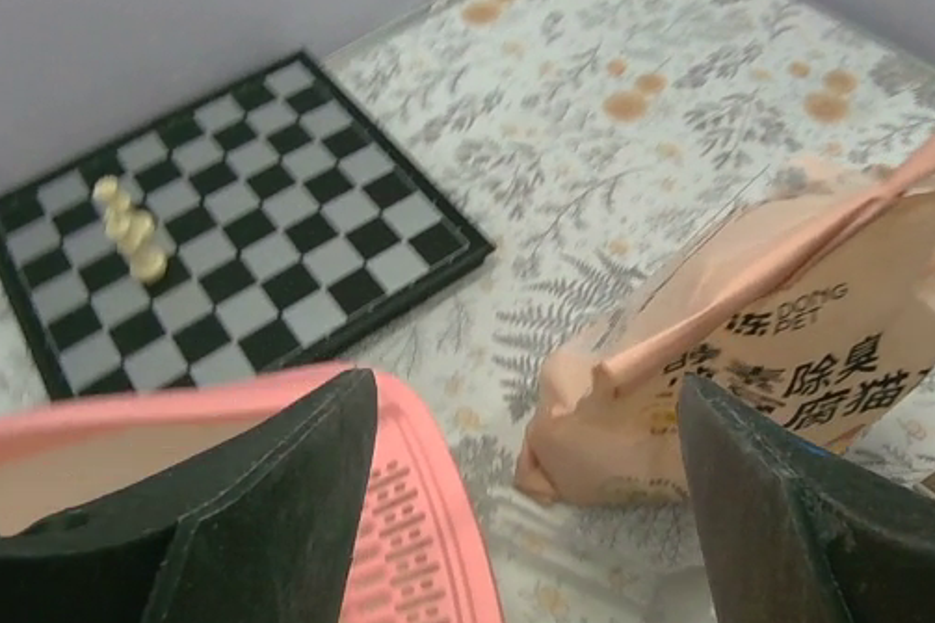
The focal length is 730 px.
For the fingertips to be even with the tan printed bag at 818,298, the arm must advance 0.09 m.
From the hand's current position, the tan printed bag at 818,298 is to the right.
